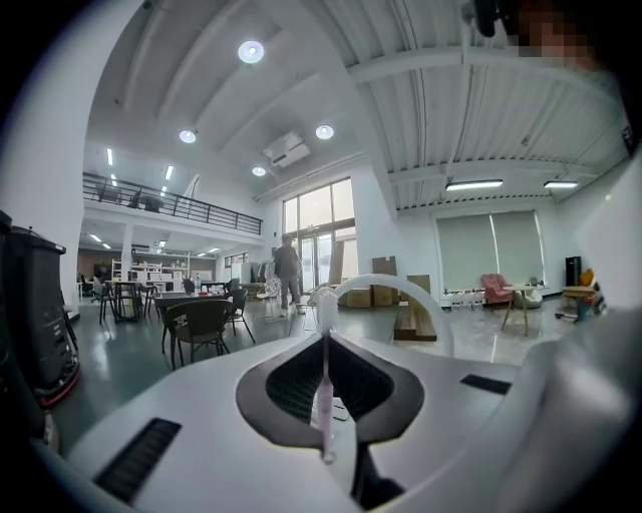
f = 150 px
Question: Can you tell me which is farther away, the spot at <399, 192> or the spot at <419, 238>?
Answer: the spot at <419, 238>

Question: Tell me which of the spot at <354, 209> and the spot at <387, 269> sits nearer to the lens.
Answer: the spot at <387, 269>

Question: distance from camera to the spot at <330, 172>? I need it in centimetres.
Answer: 535 cm

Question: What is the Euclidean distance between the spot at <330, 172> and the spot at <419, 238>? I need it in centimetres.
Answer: 397 cm

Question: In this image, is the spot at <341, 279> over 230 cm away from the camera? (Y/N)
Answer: Y

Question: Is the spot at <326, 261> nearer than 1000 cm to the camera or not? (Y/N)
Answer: Y

